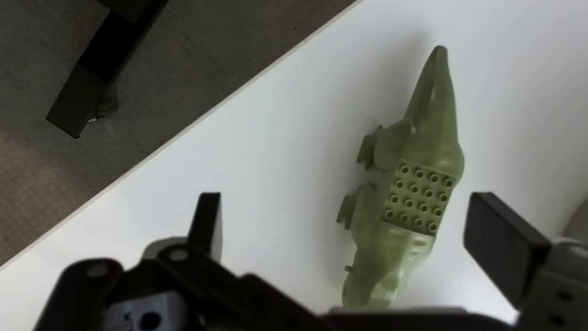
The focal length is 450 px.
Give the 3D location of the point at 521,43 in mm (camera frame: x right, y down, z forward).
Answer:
(139, -75, 288)

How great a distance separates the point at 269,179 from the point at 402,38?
0.119 metres

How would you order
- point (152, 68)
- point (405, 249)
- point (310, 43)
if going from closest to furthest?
point (405, 249) → point (310, 43) → point (152, 68)

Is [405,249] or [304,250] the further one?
[304,250]

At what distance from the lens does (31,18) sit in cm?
94.1

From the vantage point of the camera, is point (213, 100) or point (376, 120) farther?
point (213, 100)

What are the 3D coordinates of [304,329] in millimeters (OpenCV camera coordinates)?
(2, 30, 83)

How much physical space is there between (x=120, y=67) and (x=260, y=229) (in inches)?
28.30

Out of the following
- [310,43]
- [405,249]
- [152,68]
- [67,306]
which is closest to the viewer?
[67,306]

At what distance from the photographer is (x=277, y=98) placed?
0.917 feet

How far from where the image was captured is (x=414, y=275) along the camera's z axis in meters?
0.301

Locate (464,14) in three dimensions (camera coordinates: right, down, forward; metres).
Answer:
(0.103, -0.092, 0.283)

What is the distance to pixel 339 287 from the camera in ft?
0.979

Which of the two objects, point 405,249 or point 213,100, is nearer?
point 405,249

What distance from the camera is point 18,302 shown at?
11.14 inches

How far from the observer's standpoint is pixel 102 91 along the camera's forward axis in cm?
87.1

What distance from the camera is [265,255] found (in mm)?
292

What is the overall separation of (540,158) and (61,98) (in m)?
0.852

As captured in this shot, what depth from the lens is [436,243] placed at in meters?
0.299

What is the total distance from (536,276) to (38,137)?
1086 mm

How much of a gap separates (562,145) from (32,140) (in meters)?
1.022

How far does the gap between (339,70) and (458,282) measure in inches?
6.17

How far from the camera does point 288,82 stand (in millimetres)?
279
